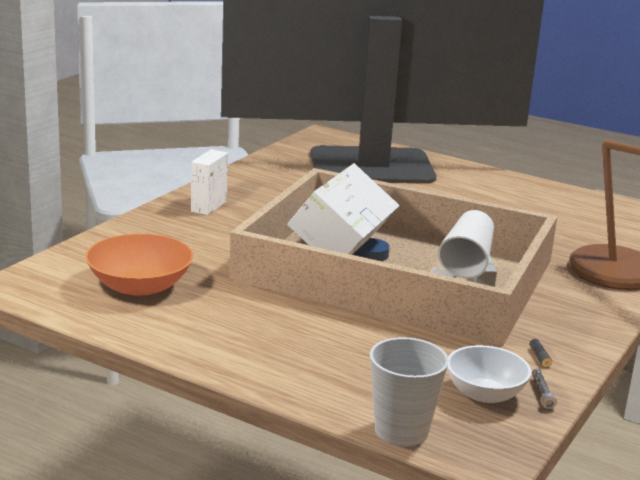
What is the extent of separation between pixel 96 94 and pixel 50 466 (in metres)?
0.955

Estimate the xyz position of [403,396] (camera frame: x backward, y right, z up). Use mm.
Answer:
(-1193, 90, -168)

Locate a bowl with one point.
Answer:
(488,373)

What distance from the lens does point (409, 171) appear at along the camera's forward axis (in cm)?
201.2

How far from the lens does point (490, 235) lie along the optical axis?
1.552 metres

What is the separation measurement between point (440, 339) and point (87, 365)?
1.548 metres

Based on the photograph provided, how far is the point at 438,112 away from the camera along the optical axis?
6.621ft

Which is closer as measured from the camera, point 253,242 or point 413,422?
point 413,422

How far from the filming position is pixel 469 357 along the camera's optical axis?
136.9cm

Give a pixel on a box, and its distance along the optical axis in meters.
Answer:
(343,212), 1.554 meters

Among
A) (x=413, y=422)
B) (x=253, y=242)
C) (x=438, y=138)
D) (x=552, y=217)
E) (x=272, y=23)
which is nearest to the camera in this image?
(x=413, y=422)

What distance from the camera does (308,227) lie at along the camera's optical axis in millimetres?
1566

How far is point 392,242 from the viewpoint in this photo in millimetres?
1733

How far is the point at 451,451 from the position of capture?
1225 millimetres

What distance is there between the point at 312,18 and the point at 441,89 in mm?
268

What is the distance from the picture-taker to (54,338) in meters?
1.432

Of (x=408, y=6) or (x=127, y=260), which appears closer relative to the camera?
(x=127, y=260)

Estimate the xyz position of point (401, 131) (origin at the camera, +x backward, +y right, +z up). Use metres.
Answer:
(-4.687, 0.344, 0.457)

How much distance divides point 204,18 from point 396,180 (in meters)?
1.055
